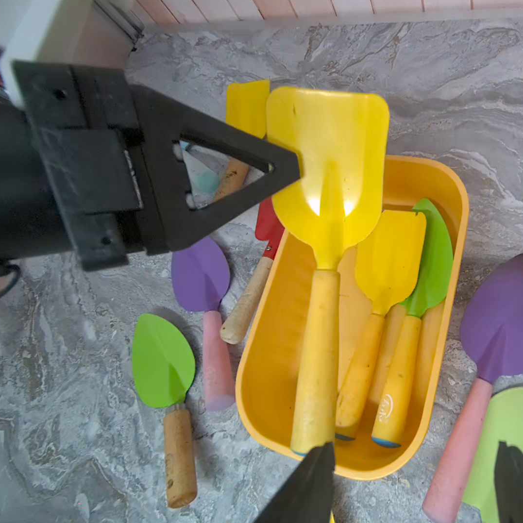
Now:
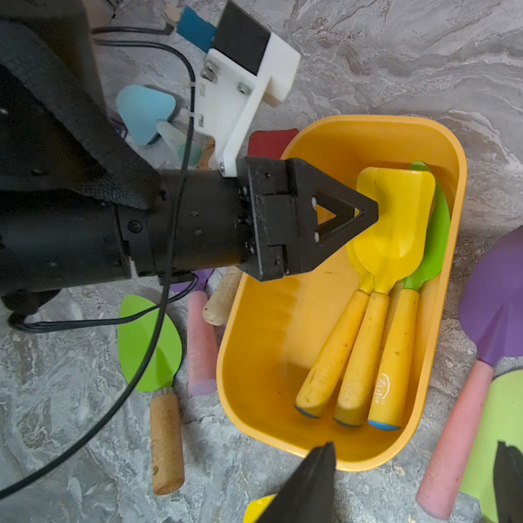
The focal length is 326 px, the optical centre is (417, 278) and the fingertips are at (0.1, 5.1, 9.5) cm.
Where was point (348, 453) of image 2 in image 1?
[354, 462]
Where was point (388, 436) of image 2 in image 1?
[393, 450]
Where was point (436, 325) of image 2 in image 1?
[440, 348]
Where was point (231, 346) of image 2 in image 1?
[250, 362]
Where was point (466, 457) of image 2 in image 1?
[468, 469]
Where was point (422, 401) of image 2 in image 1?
[428, 417]
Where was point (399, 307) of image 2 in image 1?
[402, 333]
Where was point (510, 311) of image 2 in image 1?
[507, 333]
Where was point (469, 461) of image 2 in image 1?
[471, 473]
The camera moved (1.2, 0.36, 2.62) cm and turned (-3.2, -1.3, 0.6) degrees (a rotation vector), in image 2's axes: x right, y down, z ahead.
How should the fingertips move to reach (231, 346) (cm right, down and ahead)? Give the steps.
In image 1: (250, 362)
Lens distortion: small
Without the rotation = (250, 362) rotated by (3.2, 1.3, -0.6) degrees = (262, 344)
Shift in x = 262 - 231 = 31 px
Pixels from centre = 262 - 417 = -155 px
Depth = (focal length · move right - pixels from centre · move ahead) / shift = (326 · 1.2 - (-155) · 2.62) / 31 = (391.2 - (-406.1)) / 31 = 797.3 / 31 = 25.7 cm
Right of the camera ≈ -14.6 cm
Down from the camera ≈ 5.1 cm
Offset = (right, down, depth) - fingertips = (-14.6, 5.1, 25.7) - (0.1, 5.1, 9.5) = (-14.7, 0.0, 16.2) cm
Is that point where the fingertips would close? no
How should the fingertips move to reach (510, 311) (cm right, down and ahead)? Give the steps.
In image 1: (507, 333)
Lens distortion: small
Without the rotation = (507, 333) rotated by (3.2, 1.3, -0.6) degrees = (515, 314)
Shift in x = 515 - 510 = 5 px, too small to triangulate
Depth by eye ≈ 26.8 cm
Right of the camera = (x - centre x) · depth / focal length = (510 - 417) · 26.8 / 326 = 7.6 cm
Down from the camera = (y - centre y) · depth / focal length = (311 - 278) · 26.8 / 326 = 2.7 cm
Offset = (right, down, depth) - fingertips = (7.6, 2.7, 26.8) - (0.1, 5.1, 9.5) = (7.5, -2.4, 17.3) cm
Is that point where the fingertips would close? no
